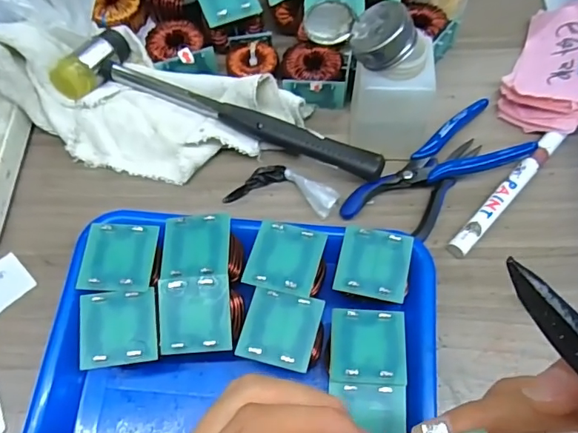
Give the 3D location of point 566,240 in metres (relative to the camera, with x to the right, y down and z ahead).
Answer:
(0.215, 0.019, 0.366)

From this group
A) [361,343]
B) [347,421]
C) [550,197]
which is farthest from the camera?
[550,197]

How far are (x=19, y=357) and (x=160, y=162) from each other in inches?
7.00

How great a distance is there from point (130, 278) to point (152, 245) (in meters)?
0.027

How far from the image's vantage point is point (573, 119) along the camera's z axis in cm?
38.6

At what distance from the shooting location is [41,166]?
1.362 ft

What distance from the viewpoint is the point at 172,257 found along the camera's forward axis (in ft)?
1.054

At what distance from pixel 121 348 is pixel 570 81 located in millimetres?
398

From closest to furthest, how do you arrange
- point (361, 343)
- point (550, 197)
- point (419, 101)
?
point (361, 343), point (419, 101), point (550, 197)

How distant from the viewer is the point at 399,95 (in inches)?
13.36

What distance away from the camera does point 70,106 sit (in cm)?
42.1

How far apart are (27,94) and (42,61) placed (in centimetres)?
2.8

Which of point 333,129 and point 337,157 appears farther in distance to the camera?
point 333,129

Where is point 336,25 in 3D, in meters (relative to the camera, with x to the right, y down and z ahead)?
(0.033, -0.124, 0.338)

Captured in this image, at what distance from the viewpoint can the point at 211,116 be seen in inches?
15.94

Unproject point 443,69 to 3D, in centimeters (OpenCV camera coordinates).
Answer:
(14.4, -13.4, 46.4)

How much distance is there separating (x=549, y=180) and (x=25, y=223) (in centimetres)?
41.7

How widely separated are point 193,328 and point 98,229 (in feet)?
0.310

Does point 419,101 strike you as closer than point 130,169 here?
Yes

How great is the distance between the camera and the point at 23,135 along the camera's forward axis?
16.18 inches

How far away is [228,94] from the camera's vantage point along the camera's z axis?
0.406 meters

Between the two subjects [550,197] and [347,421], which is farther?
[550,197]

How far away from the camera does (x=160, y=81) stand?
0.418 meters
